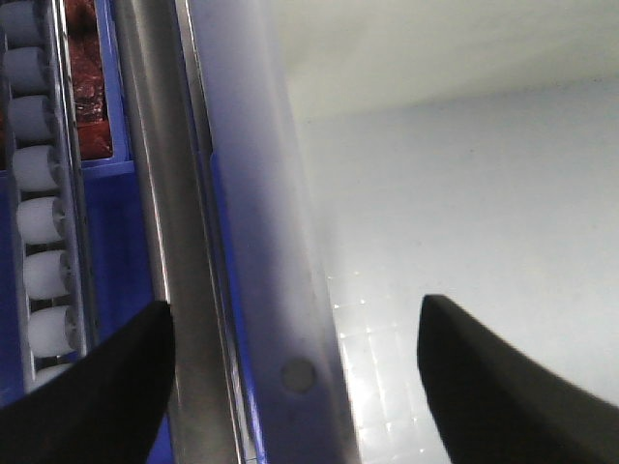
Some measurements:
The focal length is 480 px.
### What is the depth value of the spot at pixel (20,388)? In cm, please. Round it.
29 cm

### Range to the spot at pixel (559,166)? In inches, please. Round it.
13 in

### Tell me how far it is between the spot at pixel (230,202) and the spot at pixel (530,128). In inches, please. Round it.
12 in

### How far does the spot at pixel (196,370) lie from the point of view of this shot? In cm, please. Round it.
28 cm

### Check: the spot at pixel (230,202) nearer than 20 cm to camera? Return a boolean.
true

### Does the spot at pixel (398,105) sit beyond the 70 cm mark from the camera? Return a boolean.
false

